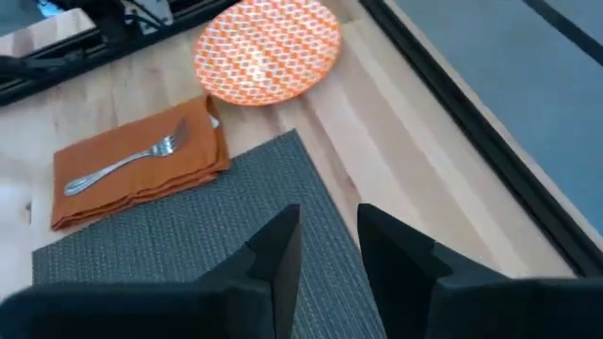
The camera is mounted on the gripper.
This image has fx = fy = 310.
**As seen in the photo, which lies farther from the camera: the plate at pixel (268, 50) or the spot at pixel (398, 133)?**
It's the plate at pixel (268, 50).

